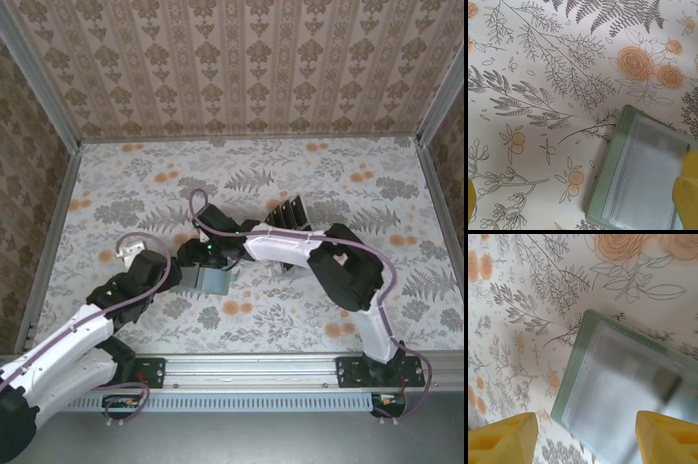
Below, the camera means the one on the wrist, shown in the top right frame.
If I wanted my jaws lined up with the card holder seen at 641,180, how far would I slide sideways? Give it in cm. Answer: Looks like 5.7 centimeters to the right.
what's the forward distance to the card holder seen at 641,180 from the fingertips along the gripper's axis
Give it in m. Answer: Roughly 0.056 meters.
